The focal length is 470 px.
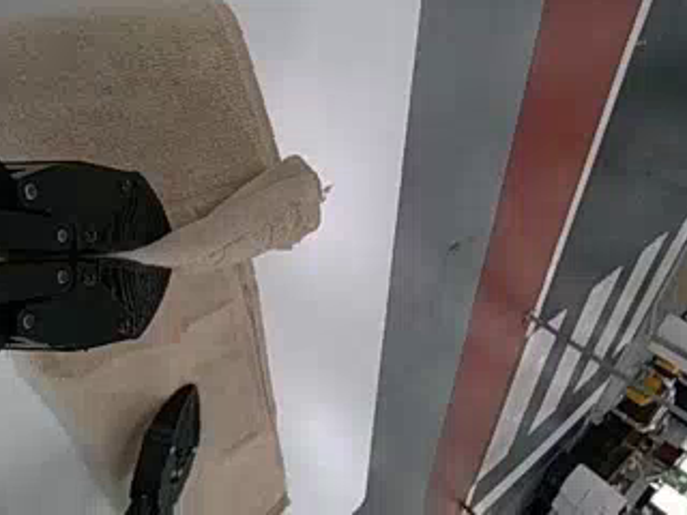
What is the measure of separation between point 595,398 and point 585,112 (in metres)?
5.91

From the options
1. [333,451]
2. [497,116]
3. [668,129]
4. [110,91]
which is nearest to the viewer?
[110,91]

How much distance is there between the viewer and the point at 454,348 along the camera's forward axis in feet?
9.41

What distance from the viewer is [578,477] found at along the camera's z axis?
7.42 m

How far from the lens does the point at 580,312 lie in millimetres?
4350

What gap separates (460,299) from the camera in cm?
258.3

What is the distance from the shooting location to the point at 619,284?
15.537ft

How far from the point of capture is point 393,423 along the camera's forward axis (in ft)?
9.35

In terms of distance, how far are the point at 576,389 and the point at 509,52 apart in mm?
5273

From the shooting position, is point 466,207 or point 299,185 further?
point 466,207

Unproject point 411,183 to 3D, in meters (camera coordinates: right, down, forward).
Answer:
(0.259, -0.287, 1.809)

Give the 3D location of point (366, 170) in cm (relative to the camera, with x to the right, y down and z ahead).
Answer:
(2.1, -8.2, 43.9)

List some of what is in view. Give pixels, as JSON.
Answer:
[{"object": "towel", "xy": [262, 219]}]

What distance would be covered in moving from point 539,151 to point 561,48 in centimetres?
49.3

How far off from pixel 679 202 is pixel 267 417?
5507 millimetres

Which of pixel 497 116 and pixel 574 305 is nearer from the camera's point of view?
pixel 497 116

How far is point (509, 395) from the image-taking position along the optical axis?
4.20m

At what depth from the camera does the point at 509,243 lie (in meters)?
2.65
